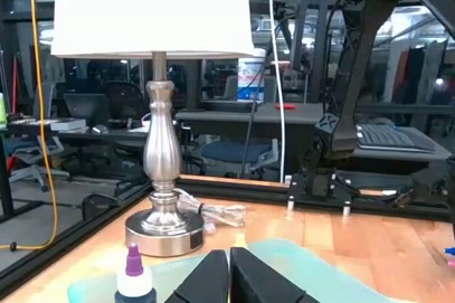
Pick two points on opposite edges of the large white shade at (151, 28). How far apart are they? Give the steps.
Actual span ≈ 26.4 cm
Endpoints: (54, 28), (249, 28)
Span in pixels = 249 − 54 = 195 px
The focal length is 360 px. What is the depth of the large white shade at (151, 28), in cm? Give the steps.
Distance = focal length × actual span / span in pixels = 360 × 26.4 / 195 = 48.7 cm
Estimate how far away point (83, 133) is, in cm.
212.7
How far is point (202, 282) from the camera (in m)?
0.079
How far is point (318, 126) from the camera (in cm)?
68.2
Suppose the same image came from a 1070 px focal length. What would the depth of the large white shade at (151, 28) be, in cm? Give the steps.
Distance = focal length × actual span / span in pixels = 1070 × 26.4 / 195 = 144.9 cm
